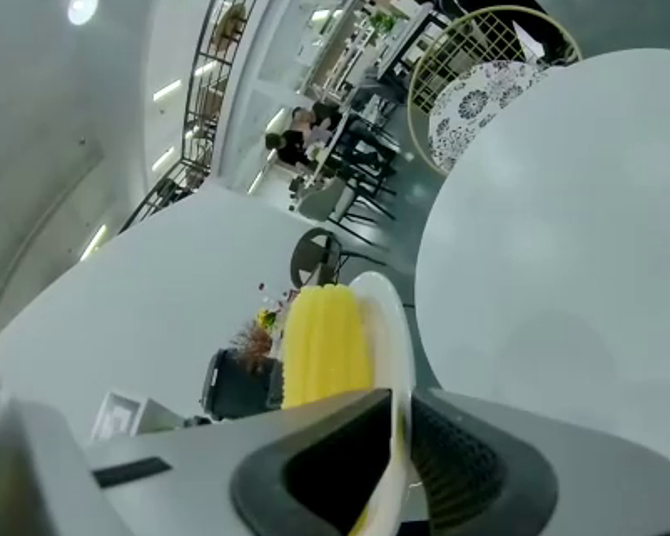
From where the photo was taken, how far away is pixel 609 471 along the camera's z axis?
26 millimetres

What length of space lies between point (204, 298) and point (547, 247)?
3089 mm

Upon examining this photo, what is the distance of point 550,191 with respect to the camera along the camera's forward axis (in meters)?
0.212

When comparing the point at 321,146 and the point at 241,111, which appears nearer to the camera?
the point at 321,146

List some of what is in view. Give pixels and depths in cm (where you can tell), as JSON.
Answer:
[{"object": "table", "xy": [634, 252], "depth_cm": 11.5}, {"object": "corn", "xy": [319, 346], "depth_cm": 13.2}, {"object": "plate", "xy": [386, 353]}]

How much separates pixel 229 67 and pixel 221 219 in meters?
2.969

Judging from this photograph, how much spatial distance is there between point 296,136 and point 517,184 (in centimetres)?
330.9

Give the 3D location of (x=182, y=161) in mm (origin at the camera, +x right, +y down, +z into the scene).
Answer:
(-3456, -2304, 5289)

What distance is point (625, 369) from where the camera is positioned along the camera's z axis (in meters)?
0.100

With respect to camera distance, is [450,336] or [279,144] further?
[279,144]

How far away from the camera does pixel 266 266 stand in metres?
3.329

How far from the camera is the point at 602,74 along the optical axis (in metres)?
0.152

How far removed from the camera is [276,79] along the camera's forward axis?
13.093 ft

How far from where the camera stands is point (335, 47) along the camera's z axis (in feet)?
11.708

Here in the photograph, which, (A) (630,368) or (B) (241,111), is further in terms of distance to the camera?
(B) (241,111)

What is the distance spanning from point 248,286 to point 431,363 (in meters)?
2.989

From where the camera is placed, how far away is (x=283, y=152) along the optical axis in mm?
3207

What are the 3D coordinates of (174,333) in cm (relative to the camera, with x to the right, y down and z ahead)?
(-164.2, 63.2, 245.3)
